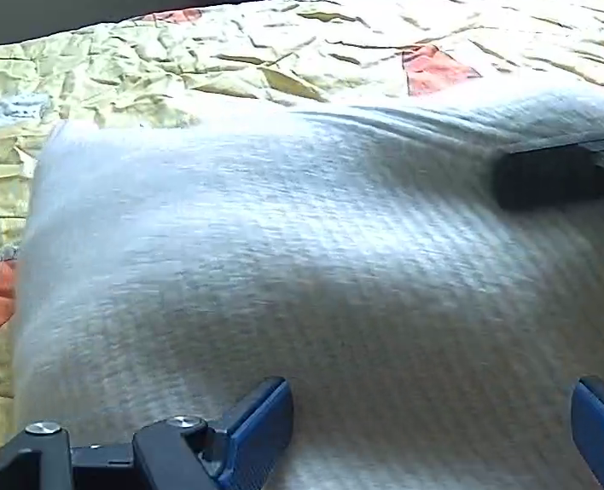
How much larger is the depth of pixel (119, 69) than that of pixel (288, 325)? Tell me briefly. by 37.7 cm
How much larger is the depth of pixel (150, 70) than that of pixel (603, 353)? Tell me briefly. by 39.3 cm
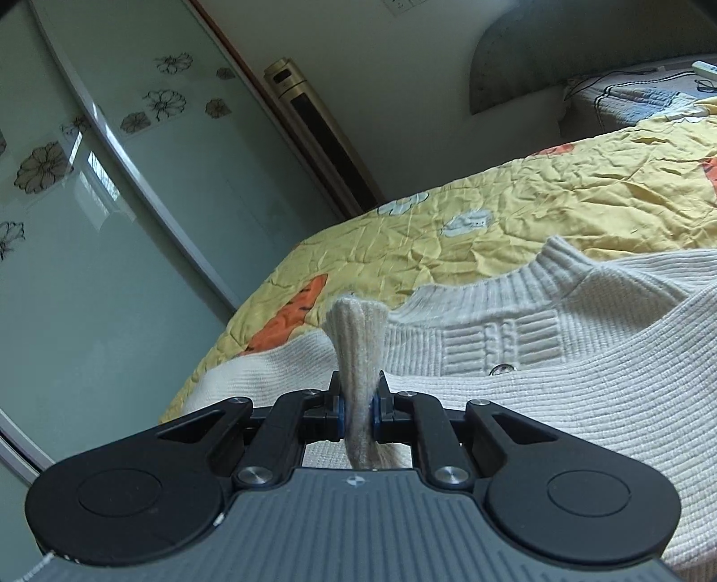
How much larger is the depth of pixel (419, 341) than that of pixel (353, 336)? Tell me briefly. by 16.4 cm
